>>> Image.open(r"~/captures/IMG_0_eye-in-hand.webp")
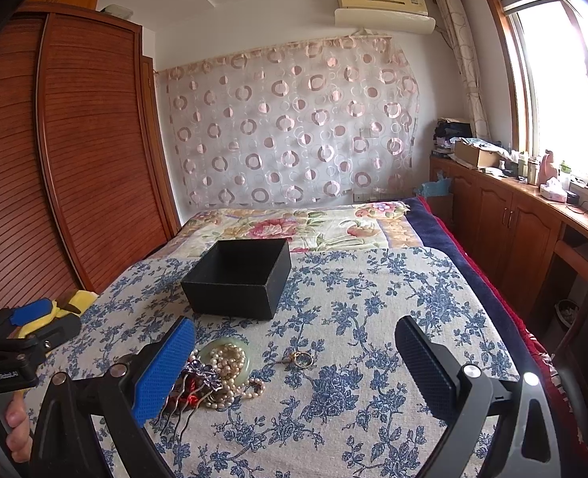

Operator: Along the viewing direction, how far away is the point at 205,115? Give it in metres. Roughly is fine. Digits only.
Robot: 1.94
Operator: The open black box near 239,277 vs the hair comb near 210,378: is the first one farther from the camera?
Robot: yes
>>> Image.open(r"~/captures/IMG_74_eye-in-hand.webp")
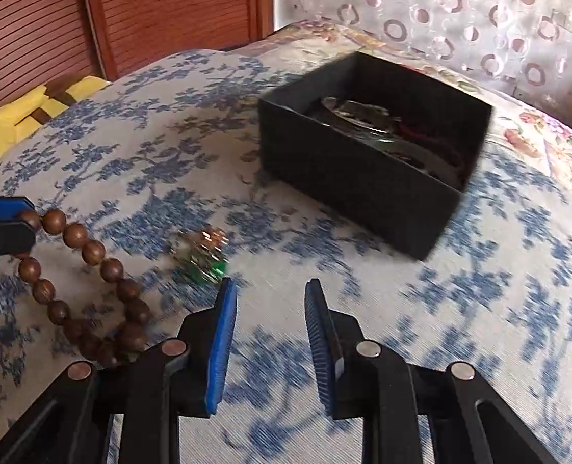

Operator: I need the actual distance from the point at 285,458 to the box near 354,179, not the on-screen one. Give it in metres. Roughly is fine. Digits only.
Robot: 0.14
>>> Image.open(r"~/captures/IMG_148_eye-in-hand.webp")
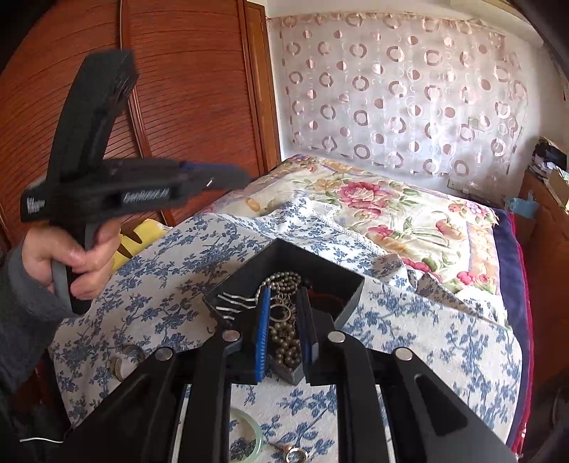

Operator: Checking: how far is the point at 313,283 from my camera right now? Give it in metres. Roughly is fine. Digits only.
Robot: 0.28
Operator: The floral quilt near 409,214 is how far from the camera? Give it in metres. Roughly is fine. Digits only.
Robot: 0.89
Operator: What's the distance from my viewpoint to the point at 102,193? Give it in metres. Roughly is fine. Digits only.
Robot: 0.08
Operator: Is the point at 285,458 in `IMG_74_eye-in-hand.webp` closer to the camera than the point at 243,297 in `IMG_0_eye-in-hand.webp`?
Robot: yes
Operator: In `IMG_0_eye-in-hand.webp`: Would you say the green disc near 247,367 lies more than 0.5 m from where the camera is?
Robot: no
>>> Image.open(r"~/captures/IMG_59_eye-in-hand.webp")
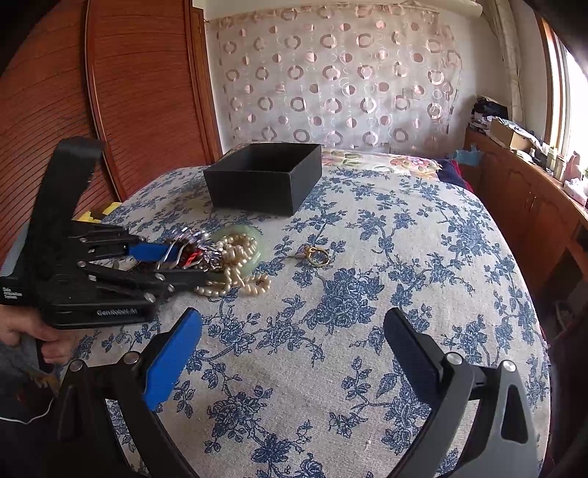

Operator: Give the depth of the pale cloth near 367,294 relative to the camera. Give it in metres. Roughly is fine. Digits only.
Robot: 0.18
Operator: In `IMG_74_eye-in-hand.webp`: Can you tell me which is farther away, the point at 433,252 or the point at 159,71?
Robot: point at 159,71
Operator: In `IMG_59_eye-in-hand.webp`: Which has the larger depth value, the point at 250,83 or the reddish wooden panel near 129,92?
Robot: point at 250,83
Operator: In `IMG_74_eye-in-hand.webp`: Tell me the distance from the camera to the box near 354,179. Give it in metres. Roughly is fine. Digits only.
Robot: 0.17
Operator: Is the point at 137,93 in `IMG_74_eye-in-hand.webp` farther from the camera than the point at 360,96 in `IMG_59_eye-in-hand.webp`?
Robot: no
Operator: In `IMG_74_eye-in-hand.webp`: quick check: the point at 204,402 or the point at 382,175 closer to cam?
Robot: point at 204,402
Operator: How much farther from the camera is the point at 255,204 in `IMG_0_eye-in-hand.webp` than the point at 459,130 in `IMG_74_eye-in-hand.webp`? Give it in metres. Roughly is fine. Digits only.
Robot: 2.06
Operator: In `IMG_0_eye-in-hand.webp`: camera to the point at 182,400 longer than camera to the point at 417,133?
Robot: no
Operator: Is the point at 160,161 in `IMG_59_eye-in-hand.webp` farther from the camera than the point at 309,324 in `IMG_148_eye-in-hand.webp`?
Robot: yes
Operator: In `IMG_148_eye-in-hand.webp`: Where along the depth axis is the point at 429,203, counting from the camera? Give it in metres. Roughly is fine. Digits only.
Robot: 0.93
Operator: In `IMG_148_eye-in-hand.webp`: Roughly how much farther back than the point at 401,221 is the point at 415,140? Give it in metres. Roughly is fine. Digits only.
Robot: 0.60
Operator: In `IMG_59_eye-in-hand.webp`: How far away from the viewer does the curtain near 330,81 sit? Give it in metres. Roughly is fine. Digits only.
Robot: 1.58
